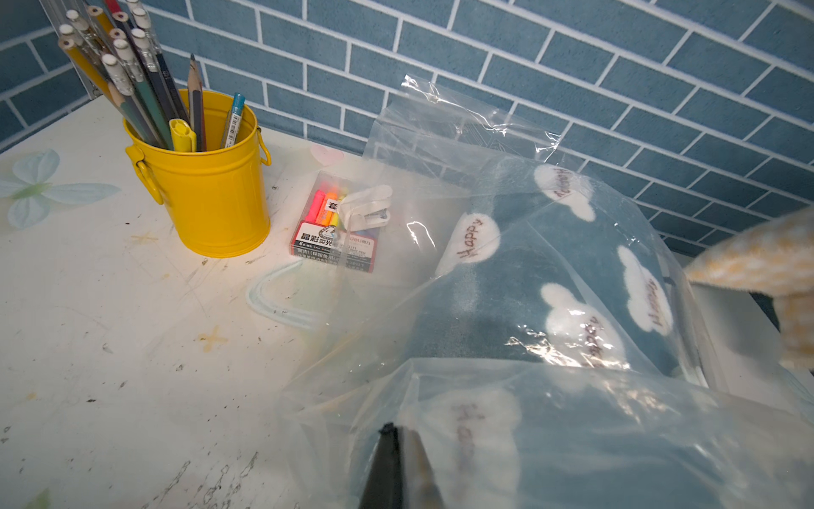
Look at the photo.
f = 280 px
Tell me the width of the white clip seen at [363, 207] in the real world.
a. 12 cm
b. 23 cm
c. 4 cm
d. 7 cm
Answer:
d.
